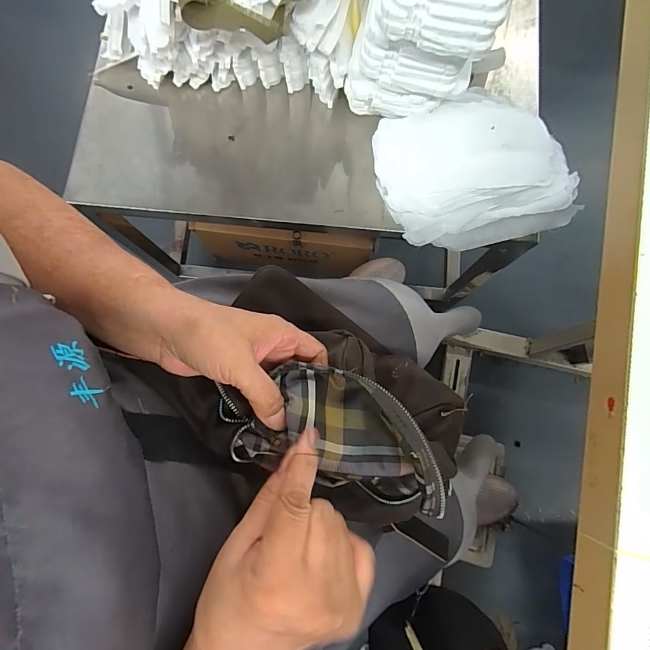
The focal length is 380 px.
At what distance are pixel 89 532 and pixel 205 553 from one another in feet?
0.352

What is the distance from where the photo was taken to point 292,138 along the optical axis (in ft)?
1.946

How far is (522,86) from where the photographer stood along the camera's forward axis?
25.11 inches

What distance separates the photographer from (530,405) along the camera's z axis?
92.3cm

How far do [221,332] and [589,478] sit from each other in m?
0.264

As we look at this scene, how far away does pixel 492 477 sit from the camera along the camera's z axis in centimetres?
80.4

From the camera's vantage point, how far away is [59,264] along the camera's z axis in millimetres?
254

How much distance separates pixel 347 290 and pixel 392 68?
0.965ft

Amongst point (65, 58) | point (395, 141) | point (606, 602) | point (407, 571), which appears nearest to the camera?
point (606, 602)

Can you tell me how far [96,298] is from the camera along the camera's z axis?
0.829 ft

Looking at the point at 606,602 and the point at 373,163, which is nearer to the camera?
the point at 606,602

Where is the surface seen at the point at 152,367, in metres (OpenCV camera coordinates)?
(-0.131, 0.033, 0.287)

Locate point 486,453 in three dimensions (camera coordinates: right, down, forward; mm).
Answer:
(237, 188, 551)

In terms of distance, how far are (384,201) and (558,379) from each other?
0.681 meters

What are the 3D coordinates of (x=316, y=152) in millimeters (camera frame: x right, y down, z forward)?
(-13, -272, 591)

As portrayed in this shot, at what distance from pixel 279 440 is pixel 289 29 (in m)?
0.510

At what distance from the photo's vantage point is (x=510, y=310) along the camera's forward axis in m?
1.086

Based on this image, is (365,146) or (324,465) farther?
(365,146)

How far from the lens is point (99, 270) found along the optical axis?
0.828 ft

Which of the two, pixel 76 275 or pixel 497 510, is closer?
pixel 76 275

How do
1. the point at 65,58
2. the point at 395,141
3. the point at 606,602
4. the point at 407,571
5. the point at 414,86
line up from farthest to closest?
the point at 65,58, the point at 395,141, the point at 414,86, the point at 407,571, the point at 606,602

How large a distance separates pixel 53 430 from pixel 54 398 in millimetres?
16

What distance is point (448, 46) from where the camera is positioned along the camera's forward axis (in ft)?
1.356
